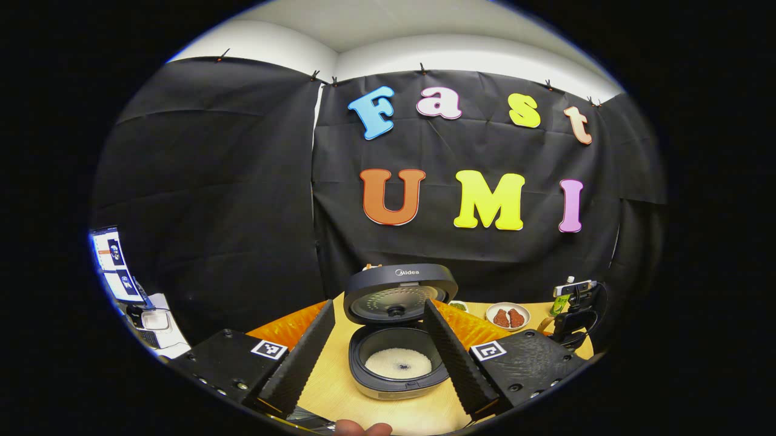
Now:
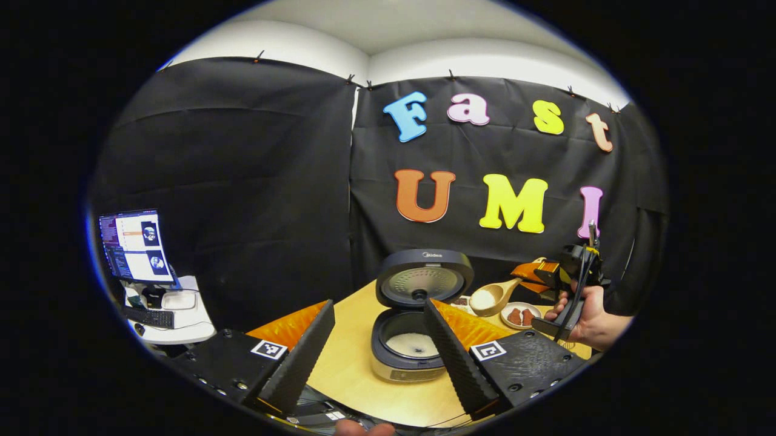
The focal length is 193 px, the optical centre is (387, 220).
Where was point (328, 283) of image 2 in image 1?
[299, 293]
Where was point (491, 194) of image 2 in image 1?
[465, 191]
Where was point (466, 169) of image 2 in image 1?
[437, 166]
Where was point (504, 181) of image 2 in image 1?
[478, 178]
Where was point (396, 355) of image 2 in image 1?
[375, 377]
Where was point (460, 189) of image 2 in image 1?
[431, 187]
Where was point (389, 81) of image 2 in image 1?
[356, 76]
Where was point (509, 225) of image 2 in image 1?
[486, 223]
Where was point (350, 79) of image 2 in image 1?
[315, 75]
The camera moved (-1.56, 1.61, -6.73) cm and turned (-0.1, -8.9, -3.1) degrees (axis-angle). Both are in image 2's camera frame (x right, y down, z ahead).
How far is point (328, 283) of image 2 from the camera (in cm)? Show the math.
Same point in image 1: (299, 293)
Lens distortion: too large to triangulate
Depth by eye ~ 102.9 cm
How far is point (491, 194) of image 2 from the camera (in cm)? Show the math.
Same point in image 1: (465, 191)
Lens distortion: too large to triangulate
Depth by eye ~ 79.3 cm
